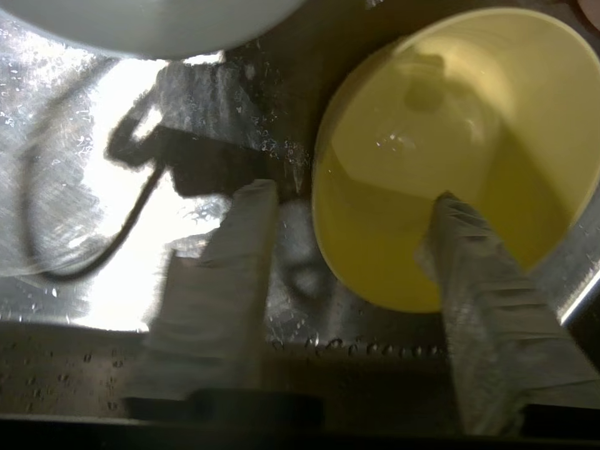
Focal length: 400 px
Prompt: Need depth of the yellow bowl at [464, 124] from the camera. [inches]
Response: 7.2

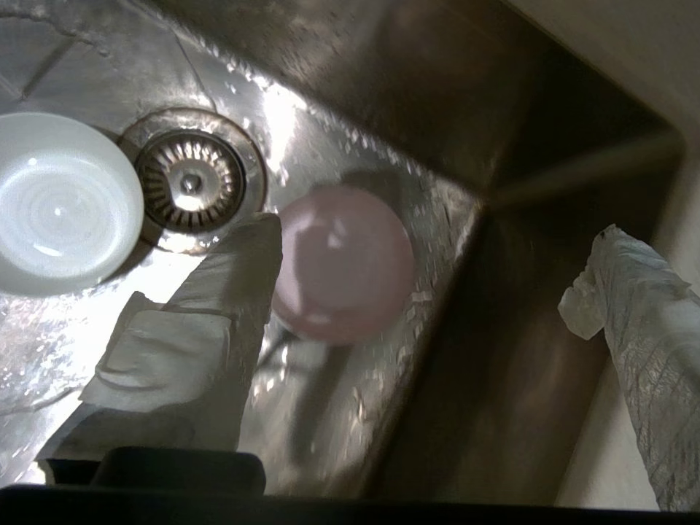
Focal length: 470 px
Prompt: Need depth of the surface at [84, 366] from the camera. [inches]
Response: 14.6

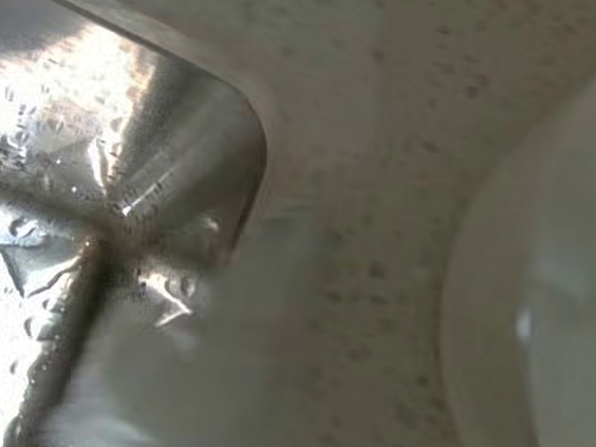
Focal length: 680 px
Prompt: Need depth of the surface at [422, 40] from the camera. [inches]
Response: 6.0

